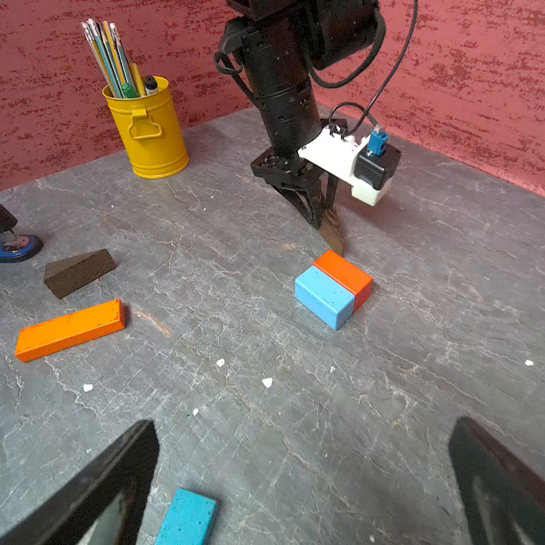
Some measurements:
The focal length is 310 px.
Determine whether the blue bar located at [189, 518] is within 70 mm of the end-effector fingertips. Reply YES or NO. NO.
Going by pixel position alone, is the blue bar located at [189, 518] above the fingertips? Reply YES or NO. NO.
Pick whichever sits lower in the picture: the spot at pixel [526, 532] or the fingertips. The spot at pixel [526, 532].
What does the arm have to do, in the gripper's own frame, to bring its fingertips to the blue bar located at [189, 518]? 72 mm left, 138 mm down, 46 mm forward.
